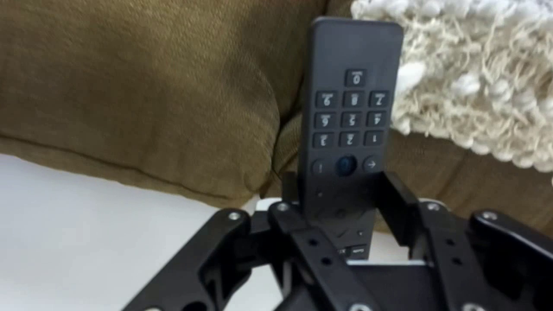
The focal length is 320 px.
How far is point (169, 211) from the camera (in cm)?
49.1
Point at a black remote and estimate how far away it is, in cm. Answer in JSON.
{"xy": [354, 46], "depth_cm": 13.9}
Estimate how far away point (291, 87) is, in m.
0.408
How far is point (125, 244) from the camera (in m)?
0.502
